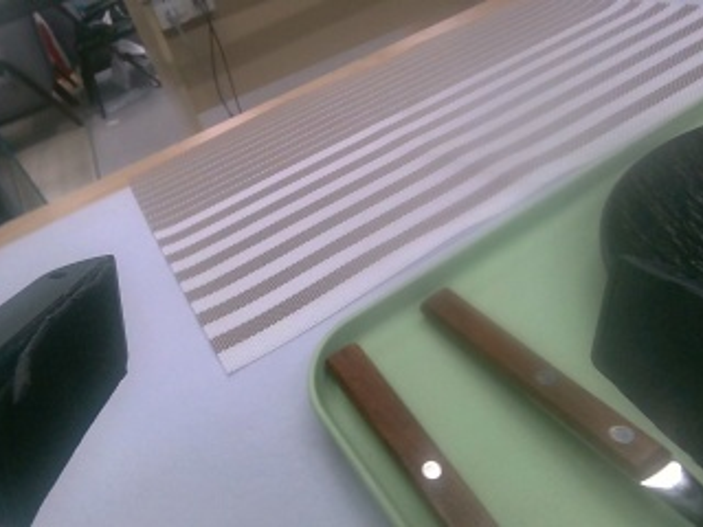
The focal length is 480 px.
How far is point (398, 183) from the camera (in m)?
0.297
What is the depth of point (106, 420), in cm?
21.4
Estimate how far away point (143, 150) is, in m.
2.348
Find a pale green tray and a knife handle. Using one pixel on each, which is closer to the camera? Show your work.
Pale green tray: at (528, 273), depth ≈ 21.1 cm
Knife handle: at (620, 440), depth ≈ 13.6 cm
Compare the depths: 13.6 < 21.1
Closer to the camera: knife handle
